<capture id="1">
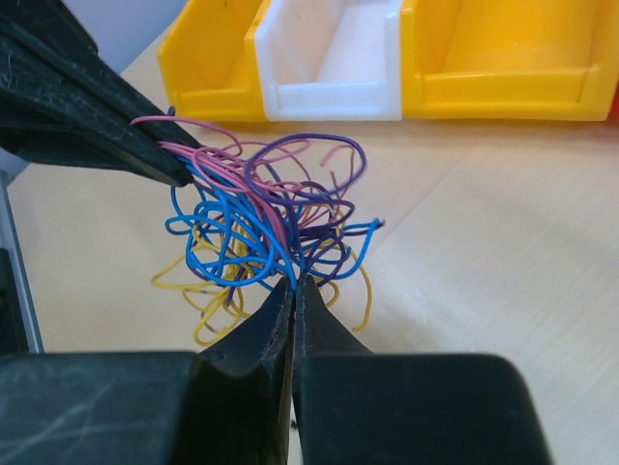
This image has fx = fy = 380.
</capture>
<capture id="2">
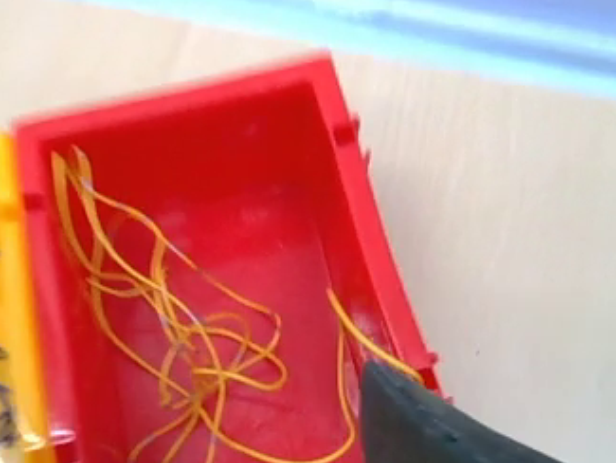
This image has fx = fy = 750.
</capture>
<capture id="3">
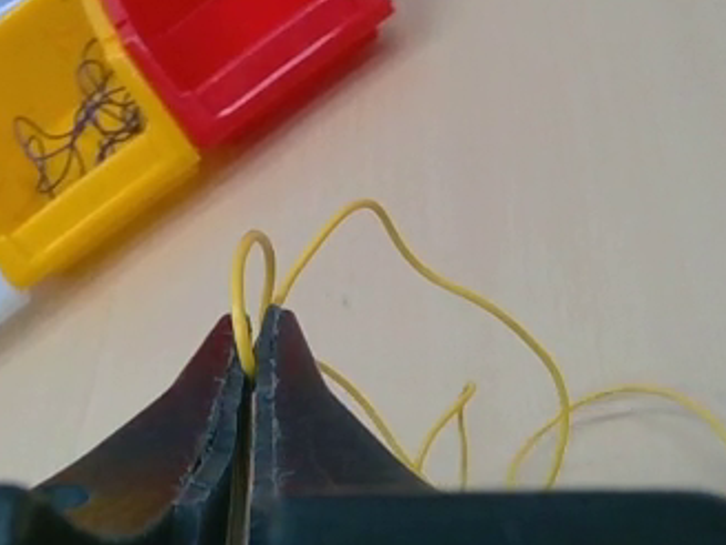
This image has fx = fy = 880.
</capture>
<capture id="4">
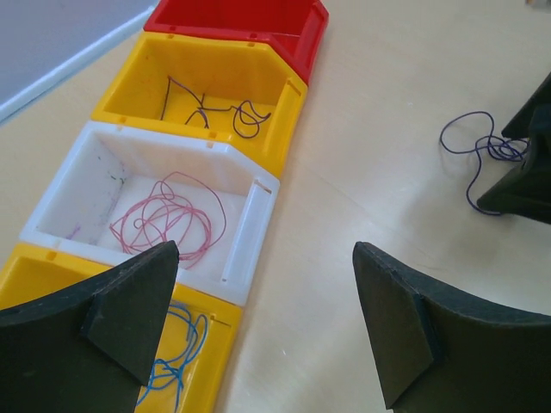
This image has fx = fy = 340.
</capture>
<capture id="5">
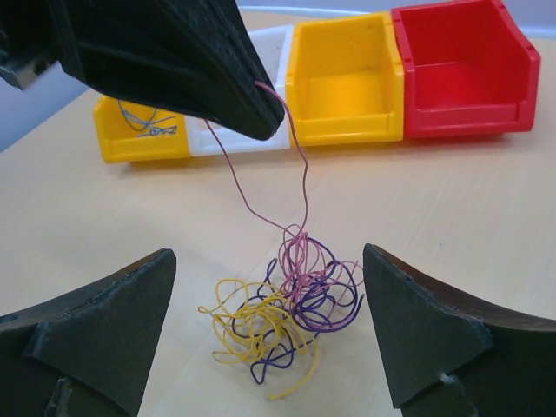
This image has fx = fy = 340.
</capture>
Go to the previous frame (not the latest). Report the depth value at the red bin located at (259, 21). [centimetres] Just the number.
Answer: 43.0
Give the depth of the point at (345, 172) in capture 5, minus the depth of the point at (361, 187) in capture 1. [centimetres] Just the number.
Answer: 8.6
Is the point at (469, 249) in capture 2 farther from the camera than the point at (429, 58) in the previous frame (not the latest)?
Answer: No.
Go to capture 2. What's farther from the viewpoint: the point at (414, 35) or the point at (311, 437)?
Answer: point at (414, 35)
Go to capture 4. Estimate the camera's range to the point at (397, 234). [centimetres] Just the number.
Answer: 31.5
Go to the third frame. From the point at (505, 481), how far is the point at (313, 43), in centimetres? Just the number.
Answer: 23.3
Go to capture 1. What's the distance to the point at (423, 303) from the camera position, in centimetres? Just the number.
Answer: 23.4
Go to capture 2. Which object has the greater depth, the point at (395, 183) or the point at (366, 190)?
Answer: point at (395, 183)
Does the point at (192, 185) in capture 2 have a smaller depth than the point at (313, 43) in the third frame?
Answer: Yes.
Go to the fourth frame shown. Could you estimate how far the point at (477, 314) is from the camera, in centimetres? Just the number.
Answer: 7.0
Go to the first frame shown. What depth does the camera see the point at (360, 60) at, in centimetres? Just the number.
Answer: 35.0
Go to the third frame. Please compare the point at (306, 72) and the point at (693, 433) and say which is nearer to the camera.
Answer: point at (693, 433)
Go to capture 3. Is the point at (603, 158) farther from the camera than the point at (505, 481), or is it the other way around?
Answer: point at (603, 158)
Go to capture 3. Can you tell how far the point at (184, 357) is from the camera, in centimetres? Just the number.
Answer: 39.9
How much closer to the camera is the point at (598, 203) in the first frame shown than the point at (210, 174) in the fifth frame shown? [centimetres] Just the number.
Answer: 19.9
